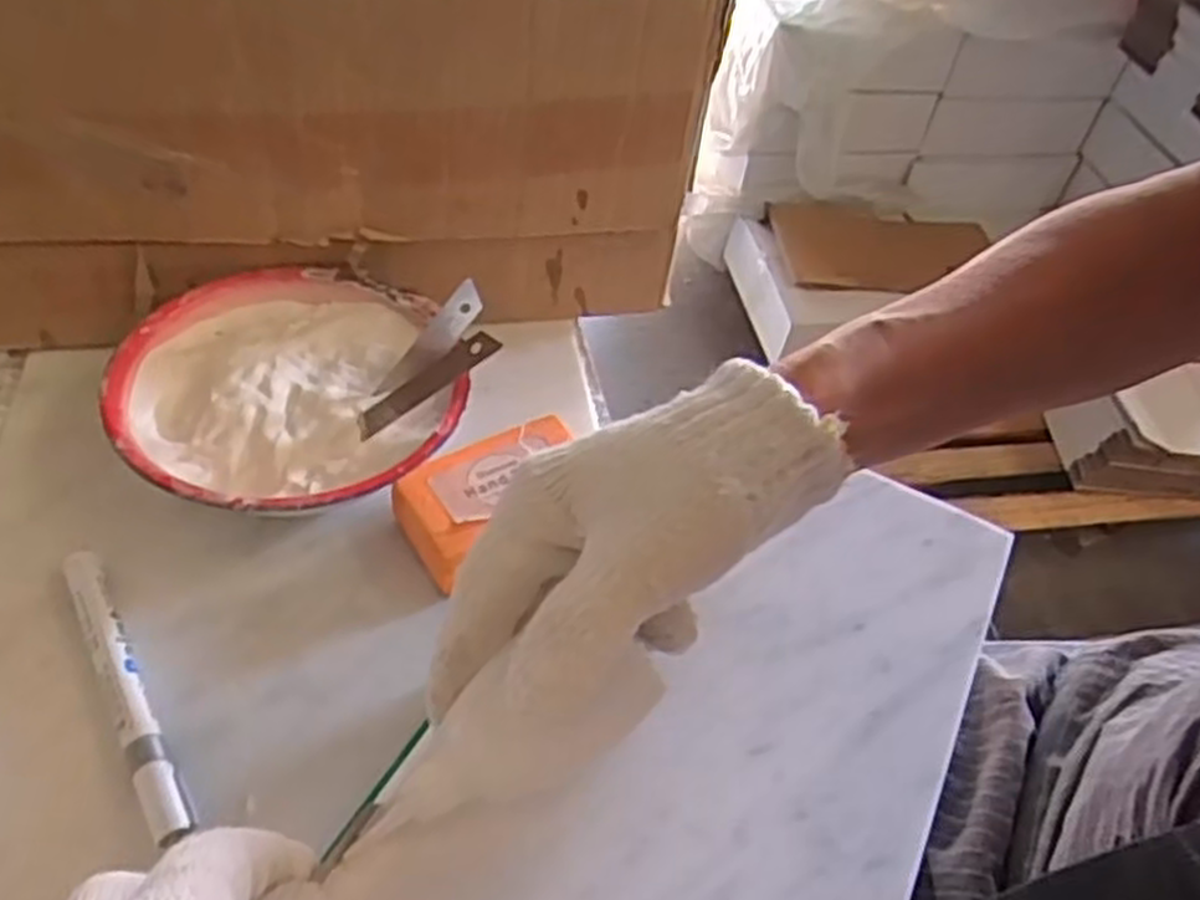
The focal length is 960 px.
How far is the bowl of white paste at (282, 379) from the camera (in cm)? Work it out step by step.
Edges: (100, 390), (470, 390)
Real size ≈ 18.7 cm
Apparent size = 470 - 100 = 370 px
Depth = focal length × real size / apparent size = 960 × 18.7 / 370 = 48.5 cm
